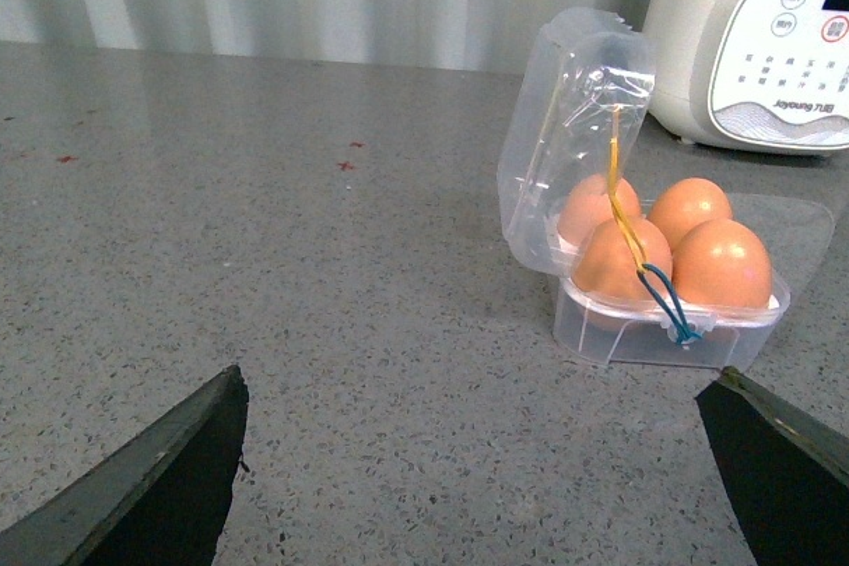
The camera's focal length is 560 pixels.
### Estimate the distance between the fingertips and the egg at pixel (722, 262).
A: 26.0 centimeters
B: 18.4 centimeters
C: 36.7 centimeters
B

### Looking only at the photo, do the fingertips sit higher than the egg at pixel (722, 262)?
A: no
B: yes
A

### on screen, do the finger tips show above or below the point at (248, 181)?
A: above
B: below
B

